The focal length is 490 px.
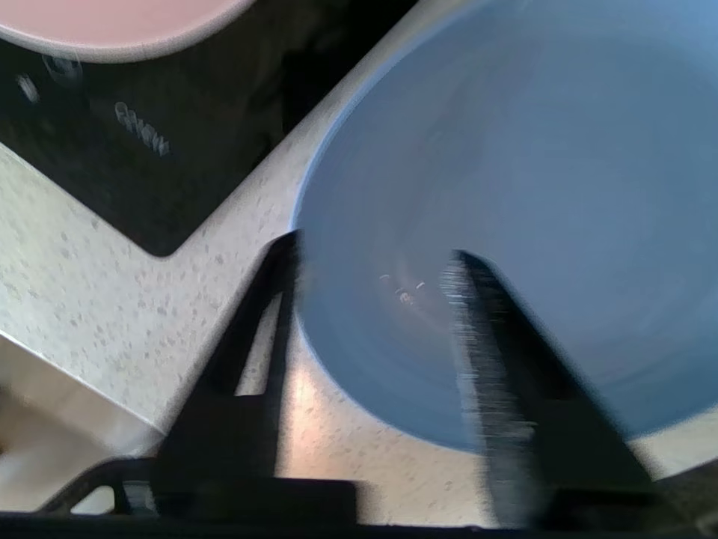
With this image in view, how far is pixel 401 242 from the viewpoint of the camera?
7.96 inches

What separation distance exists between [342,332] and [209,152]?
93 mm

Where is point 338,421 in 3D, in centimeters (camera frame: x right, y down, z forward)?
(-1.2, 8.5, 27.0)

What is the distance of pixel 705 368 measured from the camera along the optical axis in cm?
21.4

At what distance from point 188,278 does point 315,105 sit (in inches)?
3.85

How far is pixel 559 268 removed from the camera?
206mm

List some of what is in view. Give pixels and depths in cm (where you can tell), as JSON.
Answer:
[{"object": "plate", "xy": [561, 188], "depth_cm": 19.0}, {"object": "pink bowl", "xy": [98, 22]}]

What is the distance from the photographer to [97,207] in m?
0.197

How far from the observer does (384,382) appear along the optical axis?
0.223 metres

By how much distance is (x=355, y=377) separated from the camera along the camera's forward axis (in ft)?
0.706

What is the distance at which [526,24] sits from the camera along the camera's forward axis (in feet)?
0.527

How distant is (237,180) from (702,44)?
0.168m

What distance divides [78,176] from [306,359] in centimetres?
13.2

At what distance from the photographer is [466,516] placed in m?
0.322

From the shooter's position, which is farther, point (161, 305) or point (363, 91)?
point (161, 305)

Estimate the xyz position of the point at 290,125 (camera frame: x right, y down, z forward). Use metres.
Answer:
(-0.026, -0.054, 0.181)
